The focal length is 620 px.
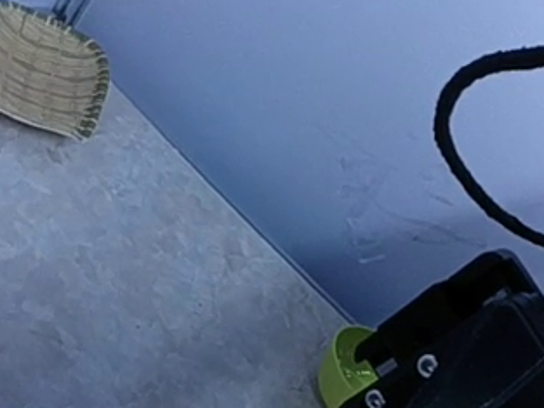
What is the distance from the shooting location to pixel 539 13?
591mm

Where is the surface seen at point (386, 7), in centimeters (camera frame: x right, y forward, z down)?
(12.4, 66.1, -22.2)

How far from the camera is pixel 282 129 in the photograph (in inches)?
29.40

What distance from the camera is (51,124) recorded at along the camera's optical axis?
55.4 cm

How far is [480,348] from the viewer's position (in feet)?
0.452

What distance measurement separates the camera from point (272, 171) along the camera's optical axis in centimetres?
76.5

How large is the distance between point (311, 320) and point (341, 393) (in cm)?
13.2

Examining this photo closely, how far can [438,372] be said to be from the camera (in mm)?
136

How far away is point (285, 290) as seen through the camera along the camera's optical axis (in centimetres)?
63.8

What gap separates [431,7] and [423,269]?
30.5 centimetres

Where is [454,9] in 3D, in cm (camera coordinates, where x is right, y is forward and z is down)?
(19.4, 62.9, -21.5)

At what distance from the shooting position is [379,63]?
26.74 inches

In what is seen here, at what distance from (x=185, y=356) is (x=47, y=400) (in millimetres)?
134

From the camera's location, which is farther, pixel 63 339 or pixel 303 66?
pixel 303 66

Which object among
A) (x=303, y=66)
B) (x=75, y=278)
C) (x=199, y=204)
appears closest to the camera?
(x=75, y=278)

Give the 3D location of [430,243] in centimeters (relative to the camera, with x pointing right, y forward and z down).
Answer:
(18.4, 69.9, 4.6)

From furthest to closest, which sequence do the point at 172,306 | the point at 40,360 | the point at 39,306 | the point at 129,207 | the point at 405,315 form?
the point at 129,207, the point at 172,306, the point at 39,306, the point at 40,360, the point at 405,315

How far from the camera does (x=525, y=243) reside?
2.135 ft

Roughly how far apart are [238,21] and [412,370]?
64.8cm

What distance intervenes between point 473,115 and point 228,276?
316mm

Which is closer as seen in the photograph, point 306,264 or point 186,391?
point 186,391

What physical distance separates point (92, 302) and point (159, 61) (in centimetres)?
42.9

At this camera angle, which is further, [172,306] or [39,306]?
[172,306]
